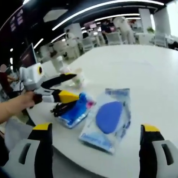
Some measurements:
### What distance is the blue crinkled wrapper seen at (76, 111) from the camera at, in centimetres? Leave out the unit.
27.9

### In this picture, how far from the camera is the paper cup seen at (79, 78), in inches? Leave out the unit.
14.4

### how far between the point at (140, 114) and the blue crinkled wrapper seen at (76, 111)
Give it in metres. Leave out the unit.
0.219

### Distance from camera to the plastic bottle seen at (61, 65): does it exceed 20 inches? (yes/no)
No

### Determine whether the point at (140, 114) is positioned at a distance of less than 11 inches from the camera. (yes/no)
Yes

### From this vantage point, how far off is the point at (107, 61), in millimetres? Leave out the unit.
552

